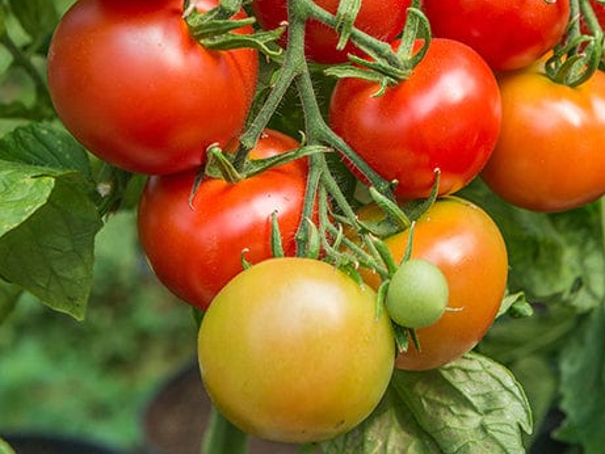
Q: Is the yellow-green tomato at (294, 352)'s width under 9 centimetres? Yes or no?
A: yes
Q: Could you tell me the width of the unripe green tomato at (417, 294)?
A: I'd estimate 2.1 centimetres.
